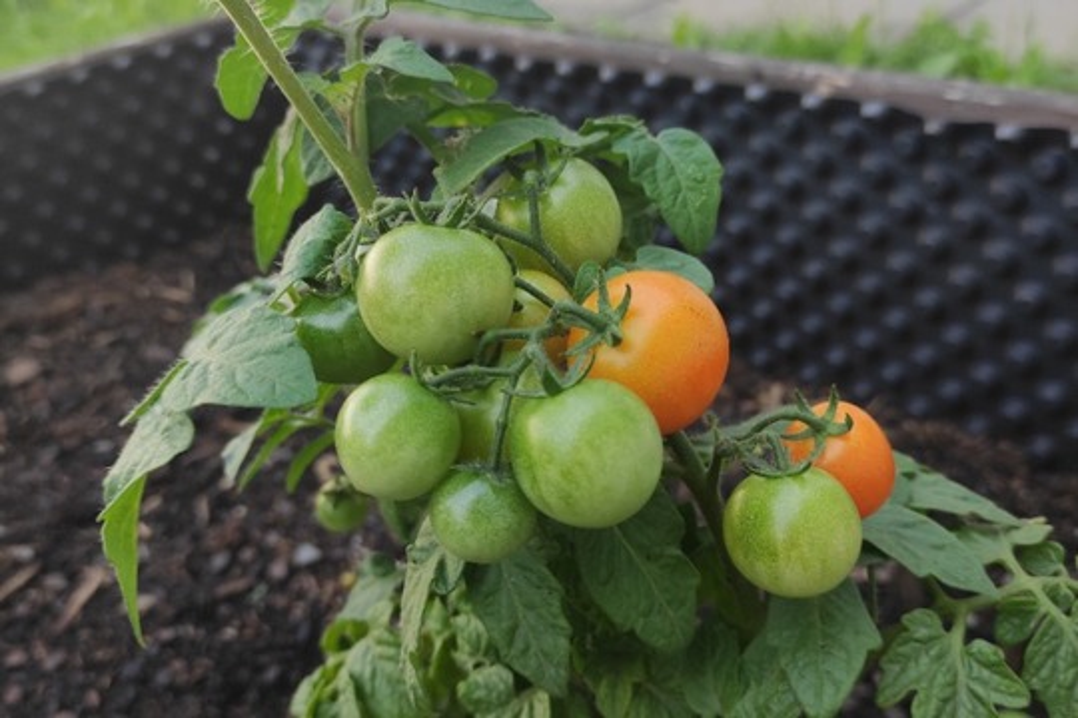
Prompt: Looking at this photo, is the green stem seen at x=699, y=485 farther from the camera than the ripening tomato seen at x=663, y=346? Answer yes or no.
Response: yes

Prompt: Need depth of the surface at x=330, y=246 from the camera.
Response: roughly 17 in

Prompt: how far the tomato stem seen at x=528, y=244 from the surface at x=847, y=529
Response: roughly 4 in

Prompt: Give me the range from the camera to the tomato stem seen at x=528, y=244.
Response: roughly 18 in

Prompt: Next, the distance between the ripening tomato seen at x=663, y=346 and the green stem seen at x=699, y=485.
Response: roughly 3 in

